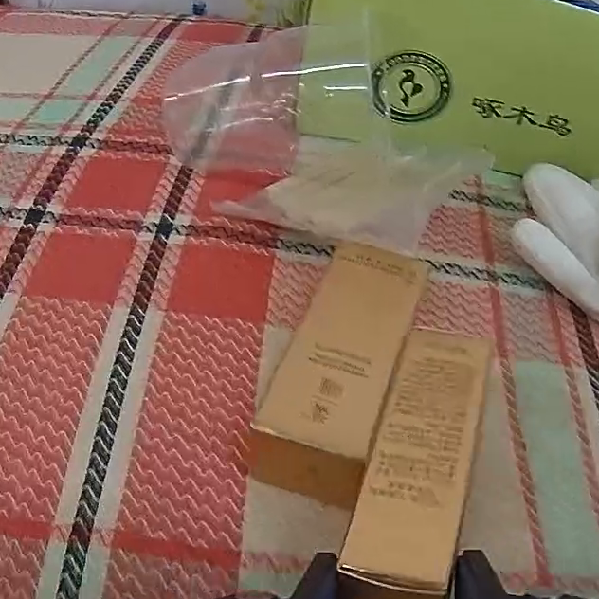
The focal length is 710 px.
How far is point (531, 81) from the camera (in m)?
0.27
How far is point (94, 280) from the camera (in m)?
0.22
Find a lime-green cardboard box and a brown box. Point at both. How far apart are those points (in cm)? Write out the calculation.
Lime-green cardboard box: pixel (528, 77), depth ≈ 27.2 cm
Brown box: pixel (401, 539), depth ≈ 14.2 cm
Offset across the image ≈ 17.2 cm
Depth offset = 27.2 − 14.2 = 13.0 cm
Straight-line distance = √(offset across the image² + depth offset²) = √(17.2² + 13.0²) = 21.6 cm
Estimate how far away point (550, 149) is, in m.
0.30
